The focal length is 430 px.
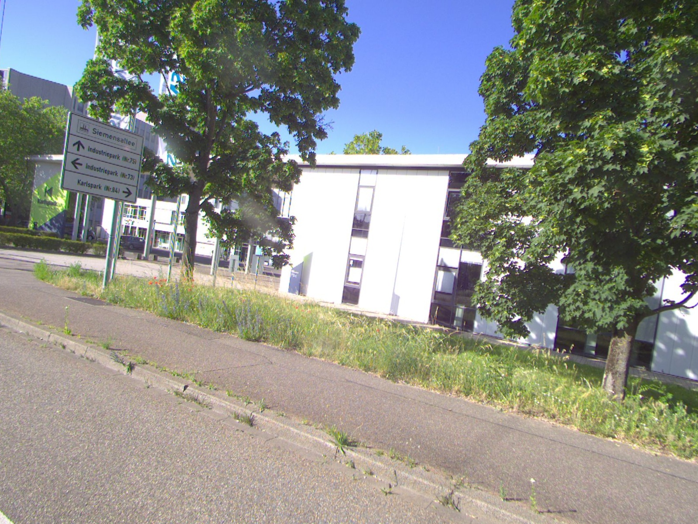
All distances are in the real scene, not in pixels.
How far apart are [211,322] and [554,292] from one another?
706 centimetres

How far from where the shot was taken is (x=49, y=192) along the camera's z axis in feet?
151

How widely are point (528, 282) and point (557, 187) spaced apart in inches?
213

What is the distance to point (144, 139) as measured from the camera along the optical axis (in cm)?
1196

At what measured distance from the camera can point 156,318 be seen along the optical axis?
8973 millimetres

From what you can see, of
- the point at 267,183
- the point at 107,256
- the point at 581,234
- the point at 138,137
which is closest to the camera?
the point at 581,234

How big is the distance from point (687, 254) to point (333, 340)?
544cm

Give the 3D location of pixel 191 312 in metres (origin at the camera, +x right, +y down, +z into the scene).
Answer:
(-3.36, 1.04, 9.22)

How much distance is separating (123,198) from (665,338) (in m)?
19.7

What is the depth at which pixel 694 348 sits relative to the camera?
16.2 metres

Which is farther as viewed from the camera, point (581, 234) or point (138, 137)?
point (138, 137)

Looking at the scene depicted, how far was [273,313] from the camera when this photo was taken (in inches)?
326

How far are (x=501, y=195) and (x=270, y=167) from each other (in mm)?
6561

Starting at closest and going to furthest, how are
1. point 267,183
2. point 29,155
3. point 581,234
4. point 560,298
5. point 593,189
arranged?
1. point 593,189
2. point 581,234
3. point 560,298
4. point 267,183
5. point 29,155

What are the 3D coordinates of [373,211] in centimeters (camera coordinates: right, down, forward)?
(136, -270, 2424)

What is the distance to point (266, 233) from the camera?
14.7 metres

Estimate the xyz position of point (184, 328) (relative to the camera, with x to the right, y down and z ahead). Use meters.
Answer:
(-3.11, 1.22, 8.16)

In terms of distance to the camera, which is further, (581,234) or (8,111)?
(8,111)

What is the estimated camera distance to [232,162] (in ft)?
44.3

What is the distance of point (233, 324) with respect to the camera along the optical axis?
27.1ft

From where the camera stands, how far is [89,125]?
35.3 feet

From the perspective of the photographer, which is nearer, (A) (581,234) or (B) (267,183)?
(A) (581,234)

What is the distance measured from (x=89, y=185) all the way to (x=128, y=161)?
1187 mm
